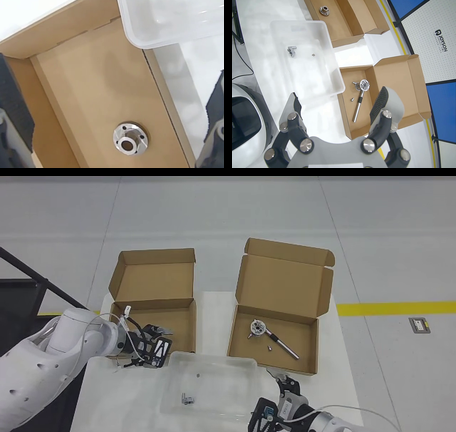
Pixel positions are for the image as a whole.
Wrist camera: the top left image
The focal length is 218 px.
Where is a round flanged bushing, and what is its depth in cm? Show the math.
Position in the image: (131, 140)
Edges: (127, 122), (133, 155)
Span in pixels = √((133 − 127)² + (155 − 122)²) = 34 px
Real span ≈ 4.9 cm
Depth = focal length × real span ÷ span in pixels = 218 × 4.9 ÷ 34 = 31.4 cm
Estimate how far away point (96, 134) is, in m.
0.357
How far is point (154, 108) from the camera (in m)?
0.310
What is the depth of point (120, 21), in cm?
30.1
